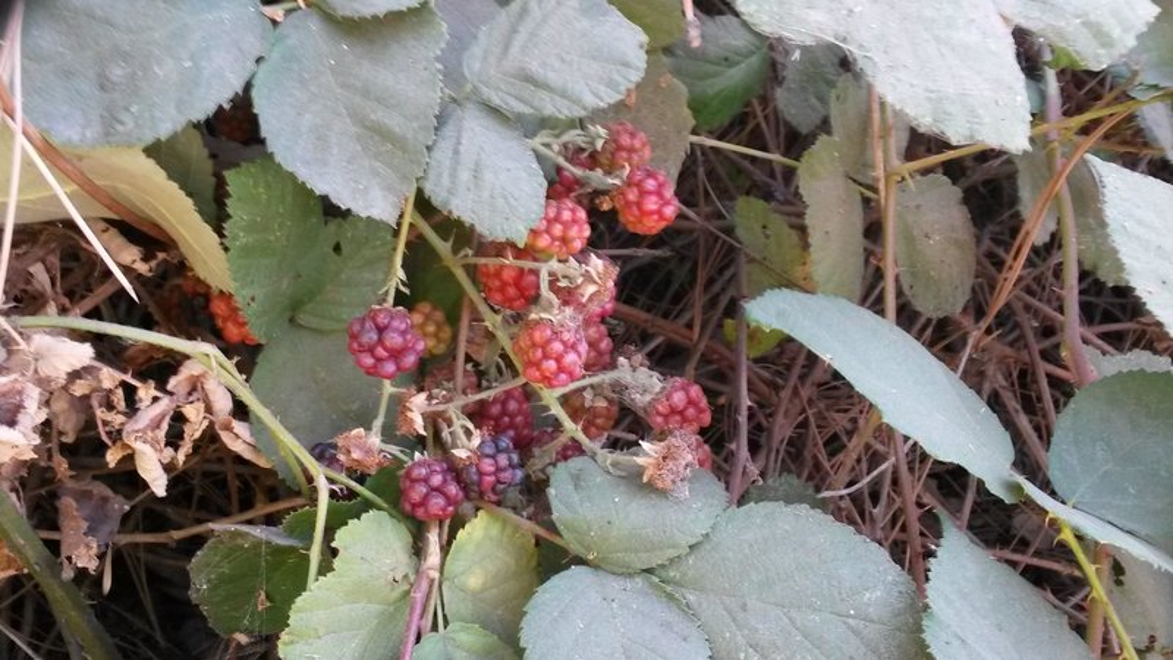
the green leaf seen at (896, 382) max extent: 6.7 centimeters
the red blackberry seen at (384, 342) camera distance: 32.1 centimeters
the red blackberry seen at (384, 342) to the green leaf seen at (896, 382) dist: 10.6 centimeters
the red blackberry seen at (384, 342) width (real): 1.5 centimeters
